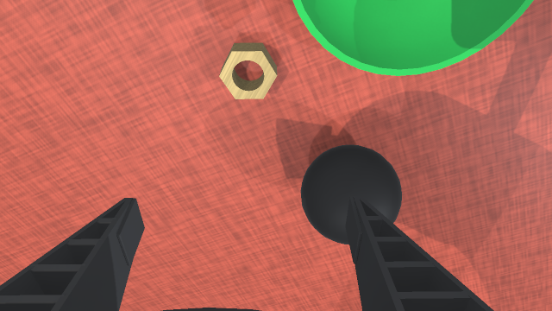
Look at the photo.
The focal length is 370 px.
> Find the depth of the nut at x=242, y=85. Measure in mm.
approx. 199 millimeters
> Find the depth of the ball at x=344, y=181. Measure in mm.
approx. 189 millimeters
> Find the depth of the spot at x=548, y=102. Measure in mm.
approx. 214 millimeters
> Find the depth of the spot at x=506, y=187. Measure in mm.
approx. 249 millimeters
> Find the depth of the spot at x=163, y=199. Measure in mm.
approx. 253 millimeters
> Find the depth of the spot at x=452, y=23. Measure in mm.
approx. 170 millimeters
